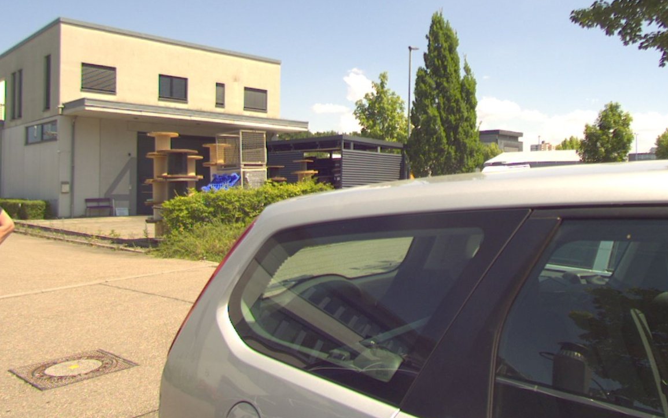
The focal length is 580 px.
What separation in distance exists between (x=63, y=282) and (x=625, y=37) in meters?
10.6

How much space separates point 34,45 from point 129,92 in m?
5.79

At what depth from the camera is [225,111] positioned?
32.9 meters

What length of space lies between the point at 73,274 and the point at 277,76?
2636 cm

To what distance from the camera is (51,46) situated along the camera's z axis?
28.1m

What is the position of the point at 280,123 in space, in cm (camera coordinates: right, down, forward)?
(-294, -460, 3175)

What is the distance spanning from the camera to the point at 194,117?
93.1 feet

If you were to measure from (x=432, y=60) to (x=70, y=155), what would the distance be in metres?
17.6

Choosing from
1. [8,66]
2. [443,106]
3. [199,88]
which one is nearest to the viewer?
[443,106]

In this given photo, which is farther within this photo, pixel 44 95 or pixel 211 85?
pixel 211 85

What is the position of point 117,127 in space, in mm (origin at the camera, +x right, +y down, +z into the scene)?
(-10728, -3958, 28996)

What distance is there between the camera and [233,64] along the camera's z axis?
33136 millimetres

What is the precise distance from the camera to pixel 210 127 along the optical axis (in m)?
31.0

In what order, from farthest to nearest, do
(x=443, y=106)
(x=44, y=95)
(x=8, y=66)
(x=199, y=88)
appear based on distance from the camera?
(x=8, y=66)
(x=199, y=88)
(x=44, y=95)
(x=443, y=106)

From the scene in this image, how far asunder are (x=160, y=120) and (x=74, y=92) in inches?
162

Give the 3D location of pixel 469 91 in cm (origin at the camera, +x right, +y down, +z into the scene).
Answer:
(624, -526, 2614)

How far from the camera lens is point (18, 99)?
108 feet

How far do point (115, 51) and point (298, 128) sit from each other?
397 inches

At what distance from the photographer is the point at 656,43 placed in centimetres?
1003

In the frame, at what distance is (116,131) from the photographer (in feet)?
95.1

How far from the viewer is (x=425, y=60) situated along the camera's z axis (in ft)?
89.5

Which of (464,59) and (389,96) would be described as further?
(389,96)

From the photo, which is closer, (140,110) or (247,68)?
(140,110)
